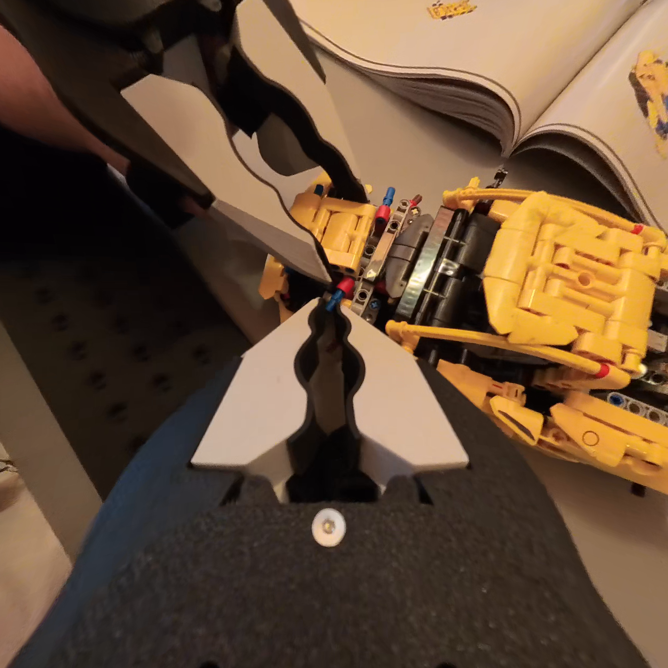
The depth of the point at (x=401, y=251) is 14.4 cm.
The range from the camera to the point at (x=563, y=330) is 10.4 cm.
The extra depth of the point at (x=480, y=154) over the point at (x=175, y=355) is 5.3 cm.
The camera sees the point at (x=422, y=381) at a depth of 8.6 cm.
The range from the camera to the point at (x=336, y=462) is 14.8 cm.
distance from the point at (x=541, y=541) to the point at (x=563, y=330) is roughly 8.1 cm
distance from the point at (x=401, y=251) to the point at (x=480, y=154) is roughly 13.4 cm
